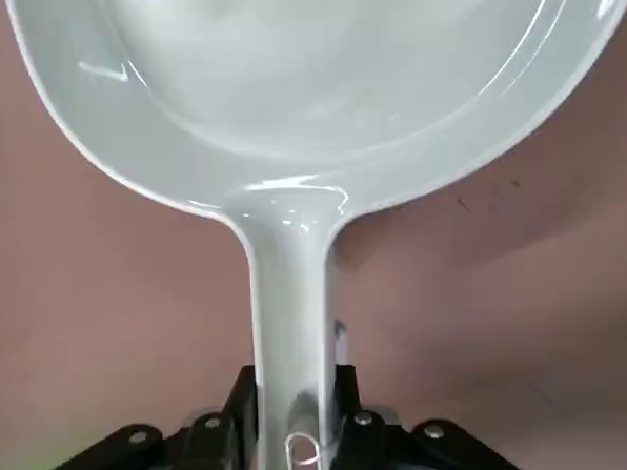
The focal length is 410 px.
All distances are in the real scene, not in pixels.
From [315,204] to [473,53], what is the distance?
0.098m

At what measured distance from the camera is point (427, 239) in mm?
230

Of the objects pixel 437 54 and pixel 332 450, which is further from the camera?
pixel 437 54

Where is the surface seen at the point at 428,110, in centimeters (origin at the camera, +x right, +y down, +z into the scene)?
(5.3, -5.7, 18.7)

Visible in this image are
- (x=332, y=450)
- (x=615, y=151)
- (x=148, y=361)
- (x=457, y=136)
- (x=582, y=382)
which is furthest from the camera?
(x=148, y=361)

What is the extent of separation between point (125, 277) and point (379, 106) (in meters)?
0.209

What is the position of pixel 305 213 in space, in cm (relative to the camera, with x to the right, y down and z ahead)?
(-0.3, -0.8, 16.1)

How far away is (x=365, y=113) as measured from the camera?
19.5 centimetres

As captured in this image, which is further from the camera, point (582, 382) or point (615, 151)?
point (582, 382)

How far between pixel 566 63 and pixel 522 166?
0.242 feet

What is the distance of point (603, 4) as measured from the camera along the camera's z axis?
137 mm

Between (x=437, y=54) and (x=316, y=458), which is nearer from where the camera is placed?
(x=316, y=458)

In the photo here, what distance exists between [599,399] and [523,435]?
0.050 meters

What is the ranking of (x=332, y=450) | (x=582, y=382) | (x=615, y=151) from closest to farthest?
(x=332, y=450) < (x=615, y=151) < (x=582, y=382)

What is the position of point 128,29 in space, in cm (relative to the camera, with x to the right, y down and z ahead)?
(-8.9, -9.9, 19.8)

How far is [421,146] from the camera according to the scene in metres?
0.182

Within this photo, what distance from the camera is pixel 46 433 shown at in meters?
0.357

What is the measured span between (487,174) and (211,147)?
0.142m

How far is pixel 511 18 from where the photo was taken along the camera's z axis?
16.9 cm

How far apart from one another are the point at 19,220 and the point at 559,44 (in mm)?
343

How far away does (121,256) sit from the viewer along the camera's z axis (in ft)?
0.931

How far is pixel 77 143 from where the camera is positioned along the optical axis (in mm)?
154

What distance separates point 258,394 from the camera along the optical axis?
134 millimetres
